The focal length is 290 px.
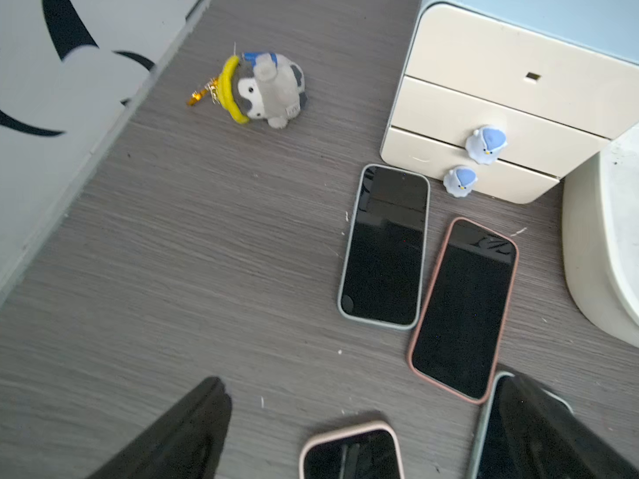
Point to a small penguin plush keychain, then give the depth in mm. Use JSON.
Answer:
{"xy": [265, 90], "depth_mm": 281}

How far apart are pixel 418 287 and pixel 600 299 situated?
14.8 centimetres

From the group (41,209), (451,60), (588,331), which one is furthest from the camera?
(41,209)

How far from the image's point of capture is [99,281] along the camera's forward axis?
10.77 inches

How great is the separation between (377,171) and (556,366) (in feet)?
0.794

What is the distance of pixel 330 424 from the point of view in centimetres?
23.7

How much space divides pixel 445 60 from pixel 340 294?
0.625 ft

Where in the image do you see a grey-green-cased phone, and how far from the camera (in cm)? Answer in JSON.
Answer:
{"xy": [383, 248], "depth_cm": 27.7}

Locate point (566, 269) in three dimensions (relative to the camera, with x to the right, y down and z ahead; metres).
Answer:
(0.250, 0.029, 0.266)

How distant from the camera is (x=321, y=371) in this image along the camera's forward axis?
0.249m

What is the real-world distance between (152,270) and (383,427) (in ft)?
0.749

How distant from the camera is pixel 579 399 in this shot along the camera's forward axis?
0.235m

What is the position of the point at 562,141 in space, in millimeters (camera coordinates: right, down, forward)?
(197, -75, 211)

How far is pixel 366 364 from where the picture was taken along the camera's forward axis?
25.0 cm

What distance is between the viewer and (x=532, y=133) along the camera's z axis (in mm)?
214

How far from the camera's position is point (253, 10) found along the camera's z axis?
1.272 feet

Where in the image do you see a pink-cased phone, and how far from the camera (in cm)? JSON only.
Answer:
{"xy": [464, 306], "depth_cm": 26.1}

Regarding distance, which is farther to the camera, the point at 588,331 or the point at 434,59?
the point at 588,331

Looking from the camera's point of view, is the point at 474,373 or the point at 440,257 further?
the point at 440,257

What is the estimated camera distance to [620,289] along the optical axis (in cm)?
18.8
